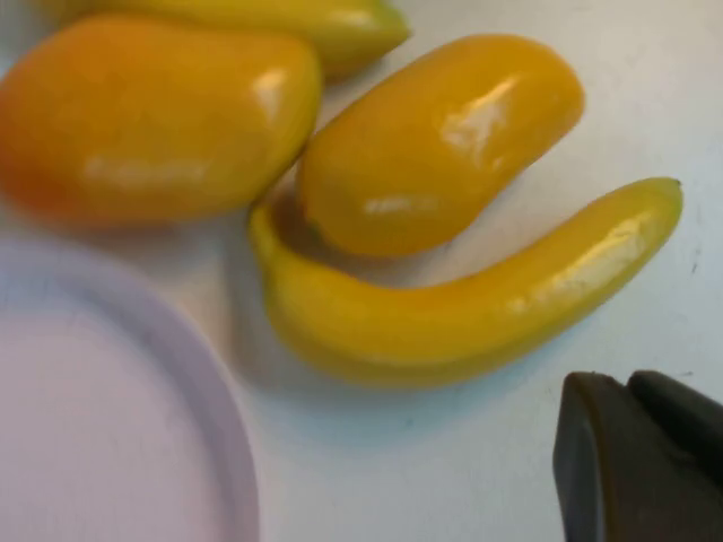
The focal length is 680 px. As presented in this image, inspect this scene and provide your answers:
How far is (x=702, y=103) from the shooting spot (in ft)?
1.02

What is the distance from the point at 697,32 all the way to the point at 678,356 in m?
0.15

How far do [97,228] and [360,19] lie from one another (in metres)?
0.13

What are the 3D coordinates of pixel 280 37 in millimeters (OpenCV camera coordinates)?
(-29, -91, 257)

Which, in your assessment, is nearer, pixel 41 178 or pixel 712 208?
pixel 41 178

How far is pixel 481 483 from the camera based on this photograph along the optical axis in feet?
0.89

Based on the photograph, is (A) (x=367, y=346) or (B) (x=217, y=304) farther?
(B) (x=217, y=304)

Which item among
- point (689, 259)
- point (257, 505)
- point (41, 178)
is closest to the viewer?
point (41, 178)

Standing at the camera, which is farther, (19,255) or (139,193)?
(19,255)

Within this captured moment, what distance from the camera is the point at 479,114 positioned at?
241mm

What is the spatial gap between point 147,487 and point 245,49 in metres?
0.17

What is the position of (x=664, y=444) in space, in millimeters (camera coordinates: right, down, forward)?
(39, 21, 86)

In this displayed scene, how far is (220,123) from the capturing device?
23.7 centimetres

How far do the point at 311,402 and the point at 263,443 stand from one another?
0.079 ft

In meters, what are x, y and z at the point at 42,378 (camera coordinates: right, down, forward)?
(-0.121, 0.038, 0.264)

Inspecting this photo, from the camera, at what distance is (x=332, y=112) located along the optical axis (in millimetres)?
295

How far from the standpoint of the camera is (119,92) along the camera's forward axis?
23.2cm

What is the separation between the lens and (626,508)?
0.07m

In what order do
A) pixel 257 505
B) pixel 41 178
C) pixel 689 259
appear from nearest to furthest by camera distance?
pixel 41 178
pixel 257 505
pixel 689 259

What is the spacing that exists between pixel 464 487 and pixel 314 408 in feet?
0.22

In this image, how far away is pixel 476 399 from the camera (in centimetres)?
27.7

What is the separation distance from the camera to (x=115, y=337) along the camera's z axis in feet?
0.88

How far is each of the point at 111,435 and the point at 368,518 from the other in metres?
0.10
